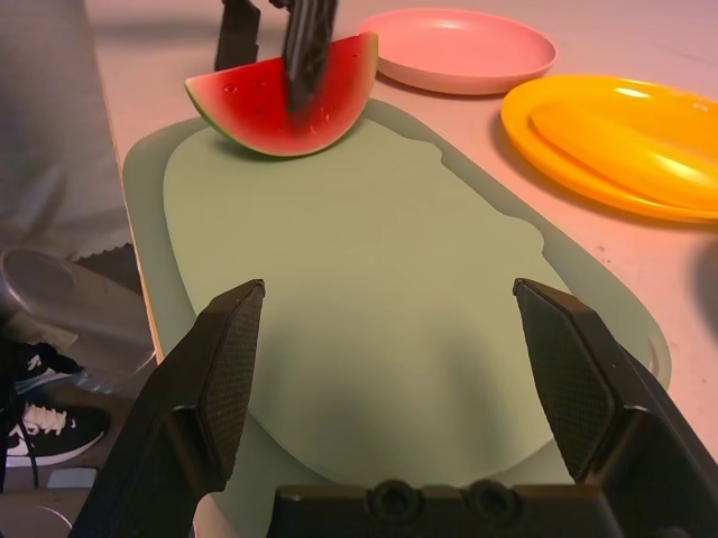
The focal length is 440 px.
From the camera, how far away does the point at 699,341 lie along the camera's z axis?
0.182 metres

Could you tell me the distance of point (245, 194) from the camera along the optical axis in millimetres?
230

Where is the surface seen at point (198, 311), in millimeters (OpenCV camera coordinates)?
(-62, 17, 176)

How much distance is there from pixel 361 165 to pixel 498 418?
0.519ft

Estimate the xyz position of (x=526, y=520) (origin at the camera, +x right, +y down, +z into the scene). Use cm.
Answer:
(2.2, 3.3, 5.6)

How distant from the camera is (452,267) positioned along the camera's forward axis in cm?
20.2

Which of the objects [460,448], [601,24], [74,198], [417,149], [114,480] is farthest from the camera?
[74,198]

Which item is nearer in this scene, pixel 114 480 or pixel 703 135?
pixel 114 480

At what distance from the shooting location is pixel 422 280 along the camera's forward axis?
0.640ft

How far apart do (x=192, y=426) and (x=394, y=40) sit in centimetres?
38.6

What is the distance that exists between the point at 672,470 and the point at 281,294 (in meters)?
0.142

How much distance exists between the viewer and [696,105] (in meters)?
0.304

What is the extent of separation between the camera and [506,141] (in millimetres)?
288

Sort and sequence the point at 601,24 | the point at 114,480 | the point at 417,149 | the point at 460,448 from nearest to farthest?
the point at 114,480, the point at 460,448, the point at 417,149, the point at 601,24

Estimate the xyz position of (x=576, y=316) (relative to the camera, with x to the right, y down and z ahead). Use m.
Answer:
(0.050, 0.011, 0.099)

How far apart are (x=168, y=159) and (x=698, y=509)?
25.9 cm

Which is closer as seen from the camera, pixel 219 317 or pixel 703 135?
pixel 219 317

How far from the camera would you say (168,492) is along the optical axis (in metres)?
0.075

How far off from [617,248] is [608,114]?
0.139 meters

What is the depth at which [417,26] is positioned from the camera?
1.338 ft

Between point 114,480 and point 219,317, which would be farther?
point 219,317

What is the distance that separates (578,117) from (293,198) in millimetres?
178

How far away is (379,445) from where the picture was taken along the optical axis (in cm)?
14.3
